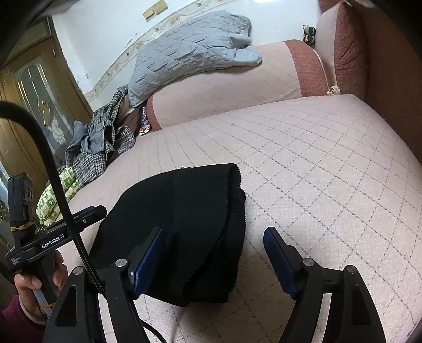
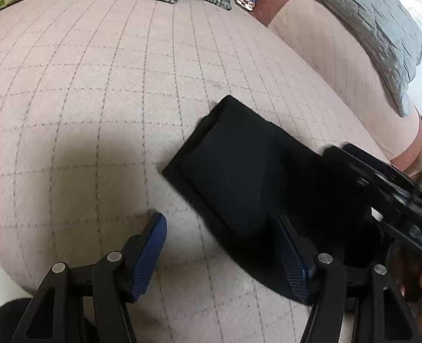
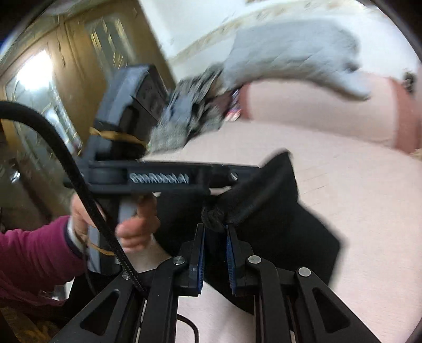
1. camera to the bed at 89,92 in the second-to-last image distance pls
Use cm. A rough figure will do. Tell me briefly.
14cm.
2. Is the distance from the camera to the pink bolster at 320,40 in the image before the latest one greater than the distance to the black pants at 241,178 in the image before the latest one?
Yes.
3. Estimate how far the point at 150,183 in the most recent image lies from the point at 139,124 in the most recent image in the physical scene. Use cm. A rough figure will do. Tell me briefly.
Approximately 5cm.
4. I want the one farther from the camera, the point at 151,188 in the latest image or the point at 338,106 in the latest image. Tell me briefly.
The point at 338,106 in the latest image lies farther out.
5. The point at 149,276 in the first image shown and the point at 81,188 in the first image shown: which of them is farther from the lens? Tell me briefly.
The point at 81,188 in the first image shown lies farther out.
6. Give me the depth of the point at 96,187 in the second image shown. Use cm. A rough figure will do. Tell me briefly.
It's 11cm away.
